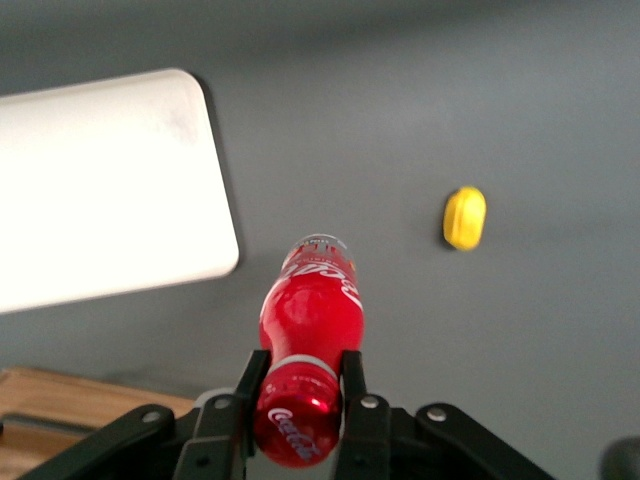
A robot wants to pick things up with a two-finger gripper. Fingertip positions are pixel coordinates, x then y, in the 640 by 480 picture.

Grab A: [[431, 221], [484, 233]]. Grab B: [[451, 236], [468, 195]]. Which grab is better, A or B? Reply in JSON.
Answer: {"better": "A", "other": "too_narrow"}

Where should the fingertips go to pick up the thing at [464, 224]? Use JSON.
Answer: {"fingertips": [[445, 246], [474, 185]]}

